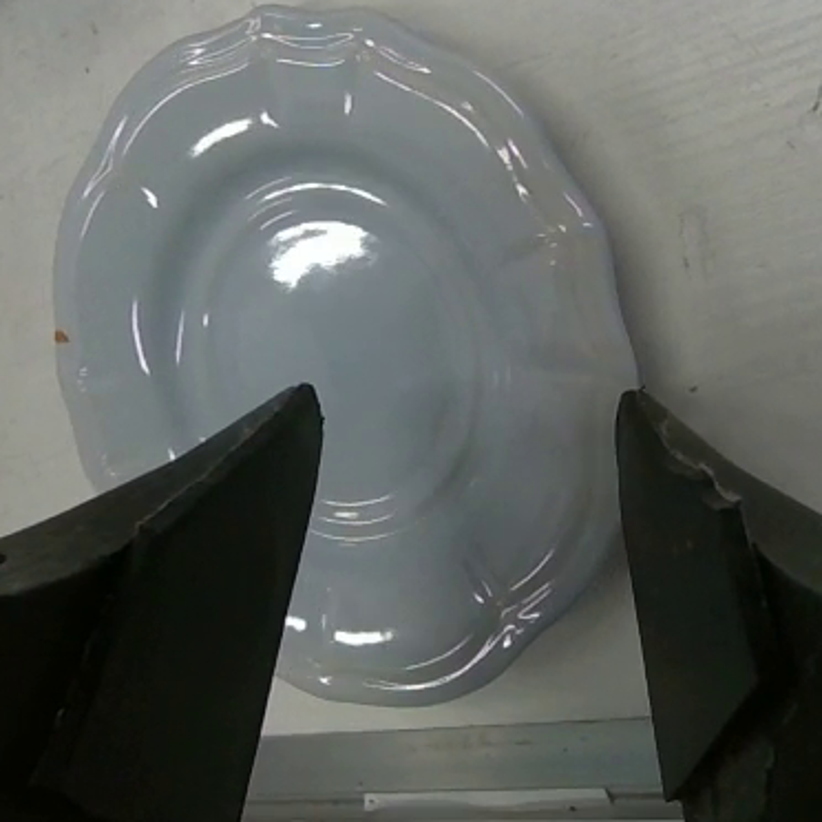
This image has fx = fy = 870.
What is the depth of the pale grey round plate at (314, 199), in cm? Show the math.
Physical size ≈ 14.6 cm
Edge pixels: (119, 99), (586, 582)
Apparent size = sqrt((586 - 119)^2 + (582 - 99)^2) = 672 px
Distance from the camera = focal length * physical size / apparent size = 870 * 14.6 / 672 = 18.9 cm
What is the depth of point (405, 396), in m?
0.194
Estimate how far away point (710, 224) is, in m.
0.161
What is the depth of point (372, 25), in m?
0.166
